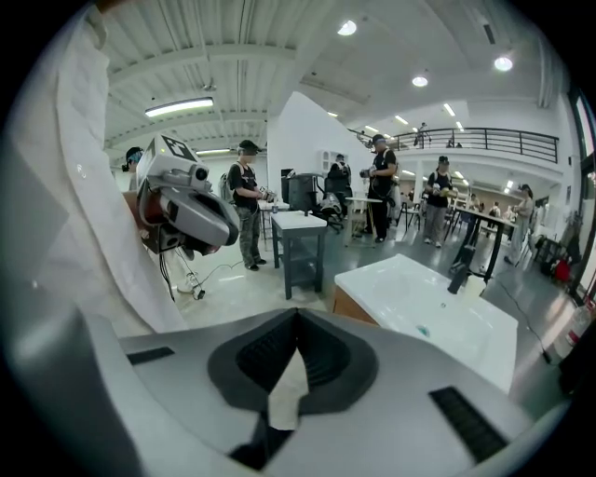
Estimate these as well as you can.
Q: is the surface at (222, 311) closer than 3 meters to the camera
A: Yes.
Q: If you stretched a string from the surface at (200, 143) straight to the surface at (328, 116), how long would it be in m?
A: 4.17 meters.
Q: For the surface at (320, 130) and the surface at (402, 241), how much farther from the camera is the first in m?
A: 1.25 meters.
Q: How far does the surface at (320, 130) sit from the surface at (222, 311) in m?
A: 4.66 meters.
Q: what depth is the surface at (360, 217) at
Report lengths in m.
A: 2.46 meters.
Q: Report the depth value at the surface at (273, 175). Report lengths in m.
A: 2.92 meters.
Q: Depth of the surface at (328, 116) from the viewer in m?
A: 3.47 meters.
